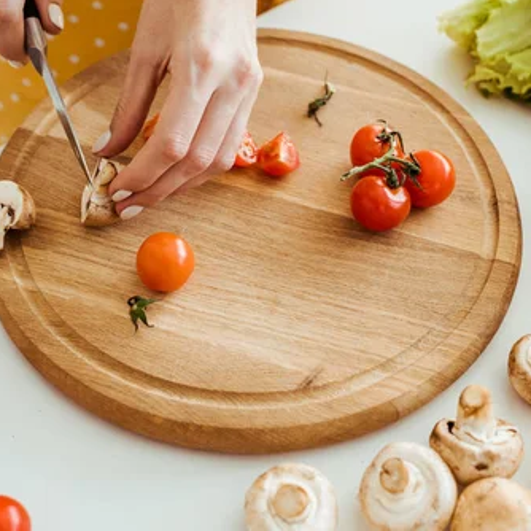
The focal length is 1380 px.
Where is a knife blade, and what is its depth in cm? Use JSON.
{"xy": [48, 78], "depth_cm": 83.3}
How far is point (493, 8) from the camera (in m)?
0.99
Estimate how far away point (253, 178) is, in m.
0.89
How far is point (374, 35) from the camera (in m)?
1.02
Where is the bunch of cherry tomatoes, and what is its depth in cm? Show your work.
Location: (395, 177)
Endpoints: (352, 164), (450, 193)
Apparent size = √((450 − 352)² + (193 − 164)²) = 102 px
Actual size ≈ 6.4 cm
Distance = focal length × actual size / apparent size = 1380 × 6.4 / 102 = 86.6 cm
